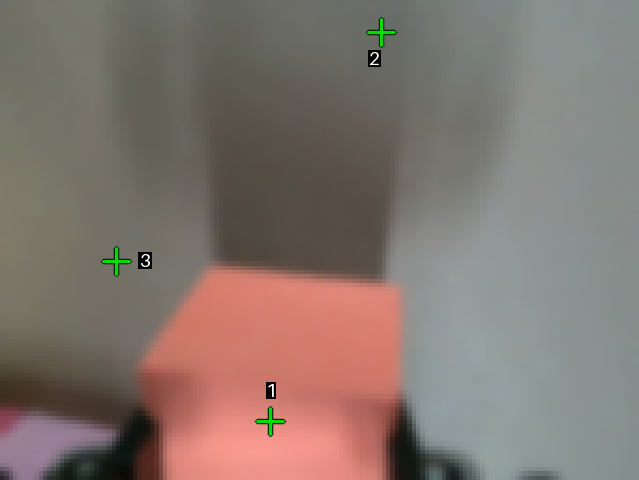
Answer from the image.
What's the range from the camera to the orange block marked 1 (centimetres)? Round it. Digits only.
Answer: 13
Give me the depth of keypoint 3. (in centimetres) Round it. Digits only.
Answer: 24
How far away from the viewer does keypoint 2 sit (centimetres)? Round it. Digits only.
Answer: 20
